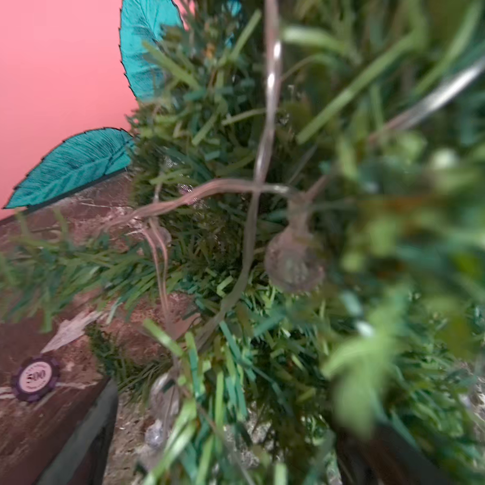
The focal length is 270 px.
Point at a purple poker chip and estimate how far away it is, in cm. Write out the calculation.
Position in the image: (34, 379)
Opposite edges: (23, 362), (47, 393)
Span in pixels = sqrt((47 - 23)**2 + (393 - 362)**2) = 39 px
True span ~ 3.9 cm
Distance from the camera = focal length * true span / span in pixels = 270 * 3.9 / 39 = 27.0 cm
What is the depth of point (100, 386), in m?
0.088
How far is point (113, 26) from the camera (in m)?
0.406
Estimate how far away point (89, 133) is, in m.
0.458
